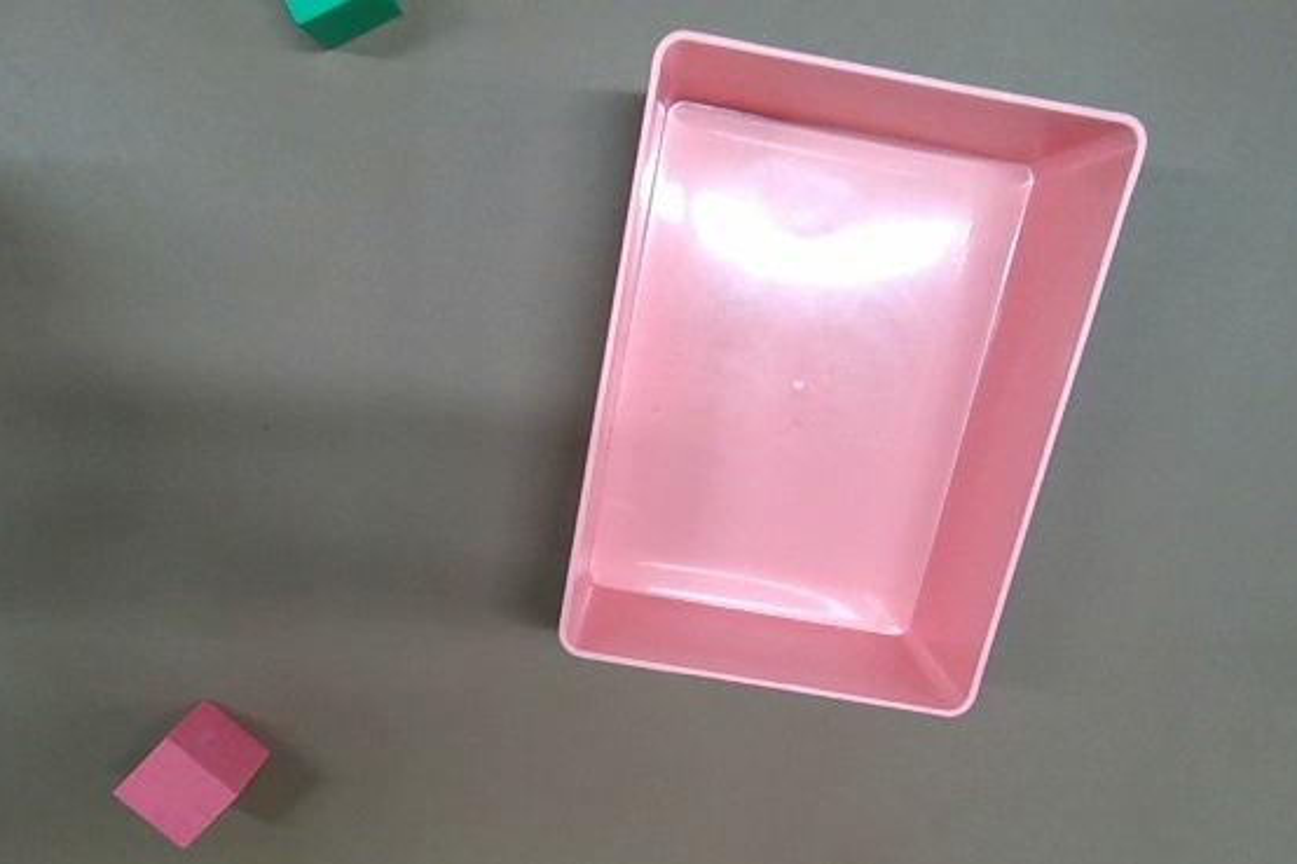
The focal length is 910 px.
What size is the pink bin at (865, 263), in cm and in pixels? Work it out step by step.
Actual span ~ 32.6 cm
Edges: (788, 687), (905, 75)
Span in the image = sqrt((905 - 788)**2 + (687 - 75)**2) = 623 px
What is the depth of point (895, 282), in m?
0.547
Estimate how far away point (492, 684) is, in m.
0.632
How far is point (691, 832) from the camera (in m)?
0.663
